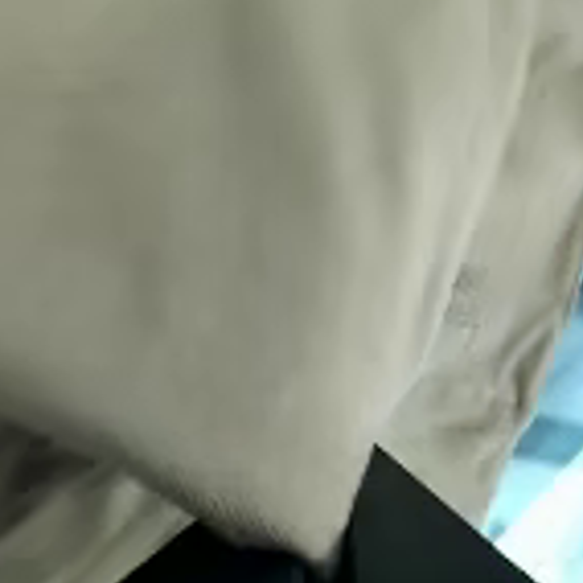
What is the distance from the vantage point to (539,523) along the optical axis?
474 mm

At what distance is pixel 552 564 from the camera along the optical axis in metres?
0.50

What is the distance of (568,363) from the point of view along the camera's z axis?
18.93 inches

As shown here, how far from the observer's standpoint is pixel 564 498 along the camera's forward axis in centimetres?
48.1

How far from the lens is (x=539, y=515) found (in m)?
0.47

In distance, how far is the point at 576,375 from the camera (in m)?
0.48
